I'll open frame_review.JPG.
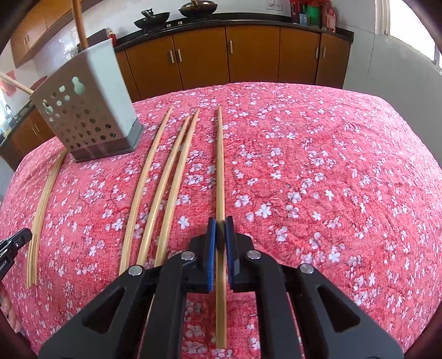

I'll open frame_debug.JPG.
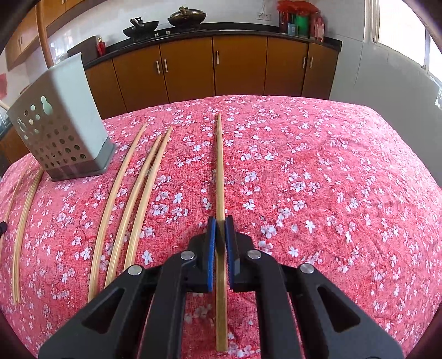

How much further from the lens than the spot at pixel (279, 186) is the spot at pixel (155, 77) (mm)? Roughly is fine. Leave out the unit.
879
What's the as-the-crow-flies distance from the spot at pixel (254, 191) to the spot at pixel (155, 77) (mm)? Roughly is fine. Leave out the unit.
1270
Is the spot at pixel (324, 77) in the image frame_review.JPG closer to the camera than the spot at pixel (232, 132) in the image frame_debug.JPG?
no
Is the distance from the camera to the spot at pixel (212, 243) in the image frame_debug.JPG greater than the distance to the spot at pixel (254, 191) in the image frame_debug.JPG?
no
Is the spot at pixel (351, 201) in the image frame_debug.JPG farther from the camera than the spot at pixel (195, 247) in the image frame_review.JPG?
yes
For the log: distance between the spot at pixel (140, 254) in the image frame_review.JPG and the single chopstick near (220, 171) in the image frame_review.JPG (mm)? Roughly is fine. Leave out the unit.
99
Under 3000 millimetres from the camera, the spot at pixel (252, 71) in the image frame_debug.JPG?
yes
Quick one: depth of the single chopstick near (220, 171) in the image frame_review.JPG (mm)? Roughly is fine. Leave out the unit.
155
